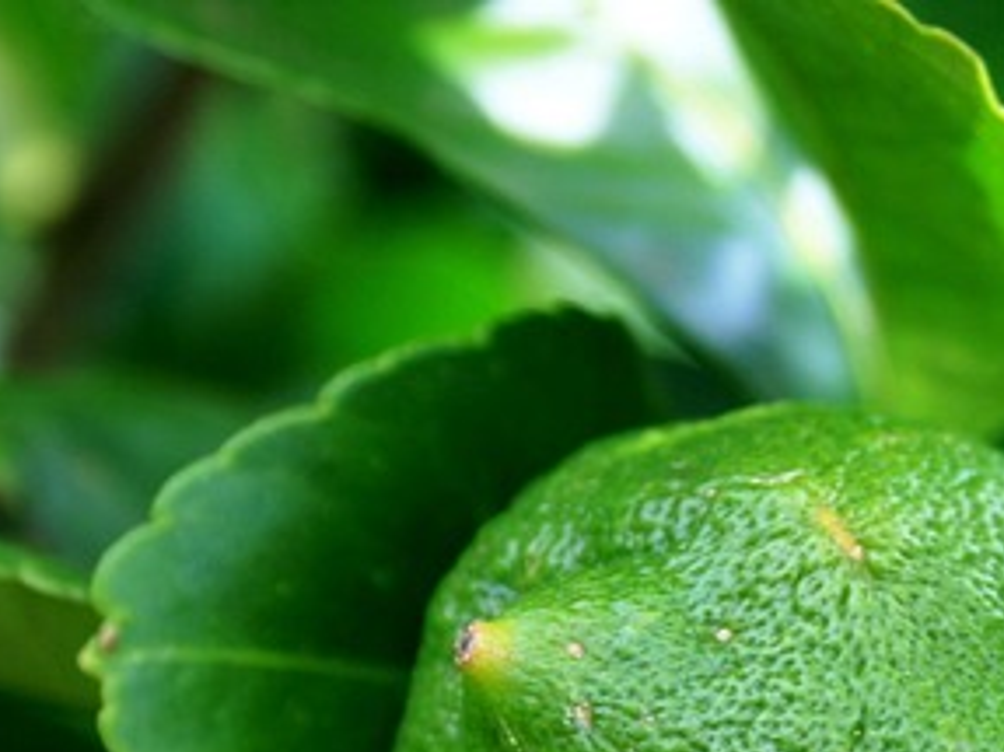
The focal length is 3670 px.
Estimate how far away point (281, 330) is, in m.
0.410
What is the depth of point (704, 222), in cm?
28.6
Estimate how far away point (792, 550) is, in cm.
22.5
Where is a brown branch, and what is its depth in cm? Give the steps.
Pixel: (103, 215)
Opposite edges: (15, 369), (187, 68)
Span in the image = √((187 − 15)² + (369 − 68)²) = 347 px
Actual span ≈ 3.4 cm
Depth = focal length × actual span / span in the image = 3670 × 3.4 / 347 = 36.0 cm
